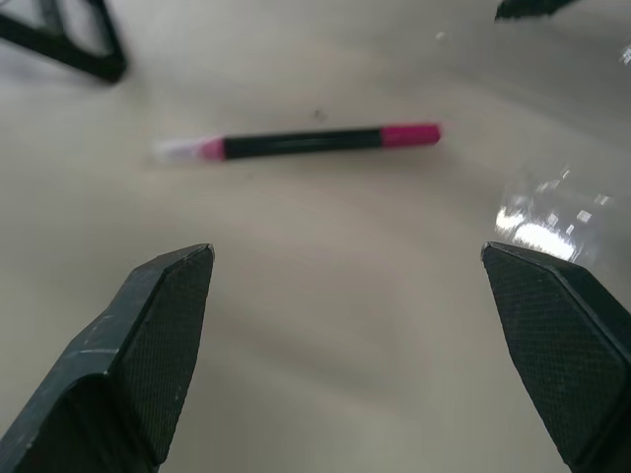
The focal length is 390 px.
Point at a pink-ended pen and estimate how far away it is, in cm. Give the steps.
Position in the image: (224, 148)
Edge pixels: (157, 153), (440, 134)
Size in the image = sqrt((440 - 157)^2 + (153 - 134)^2) = 284 px
True size: about 13.6 cm
Depth = focal length * true size / size in the image = 390 * 13.6 / 284 = 18.7 cm
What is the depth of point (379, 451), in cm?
12.9
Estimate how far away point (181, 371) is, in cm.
7.6
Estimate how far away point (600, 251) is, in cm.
17.4
